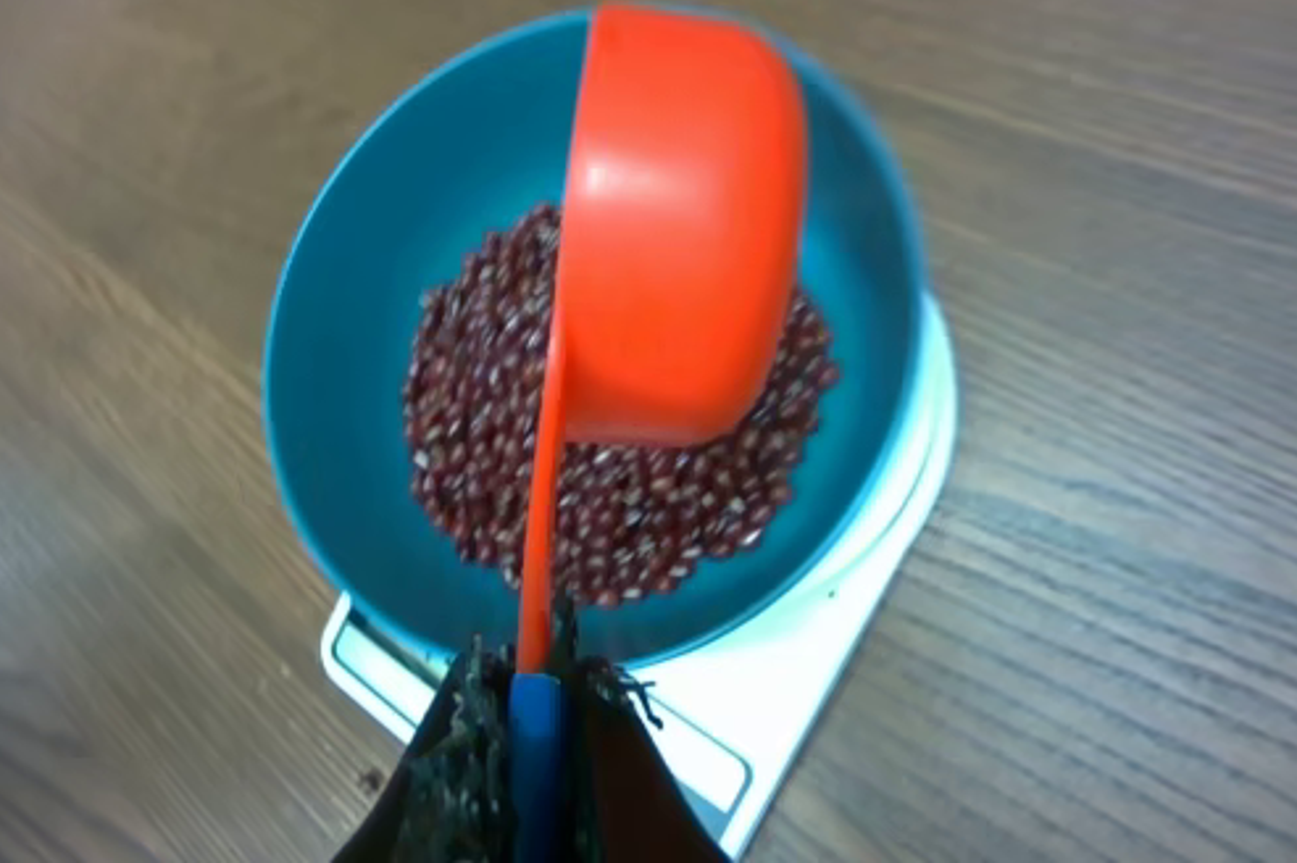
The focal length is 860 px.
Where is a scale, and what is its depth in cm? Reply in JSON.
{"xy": [737, 727], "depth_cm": 23.8}
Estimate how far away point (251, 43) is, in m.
0.424
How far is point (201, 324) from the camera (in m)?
0.383
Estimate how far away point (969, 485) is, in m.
0.254
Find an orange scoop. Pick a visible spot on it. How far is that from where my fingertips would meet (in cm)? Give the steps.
Where the fingertips would meet: at (556, 698), depth ≈ 9.5 cm
Orange scoop: at (685, 174), depth ≈ 9.9 cm
Ahead = object depth - fingertip depth = 9.9 - 9.5 = 0.4 cm
Right of the fingertips ≈ 1.5 cm
Down from the fingertips ≈ -5.9 cm
Total distance = √(ahead² + right² + down²) = √(0.4² + 1.5² + (-5.9)²) = 6.1 cm
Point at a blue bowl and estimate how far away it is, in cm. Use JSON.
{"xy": [456, 161], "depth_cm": 25.4}
